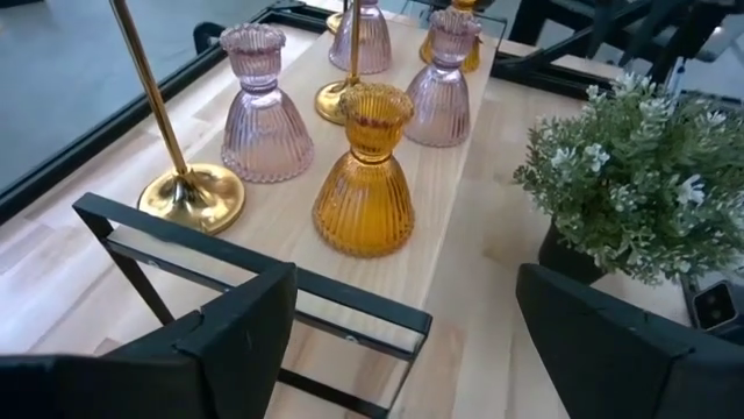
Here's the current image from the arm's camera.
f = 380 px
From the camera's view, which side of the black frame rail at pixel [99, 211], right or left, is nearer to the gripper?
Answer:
Right
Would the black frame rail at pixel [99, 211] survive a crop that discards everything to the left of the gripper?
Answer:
No
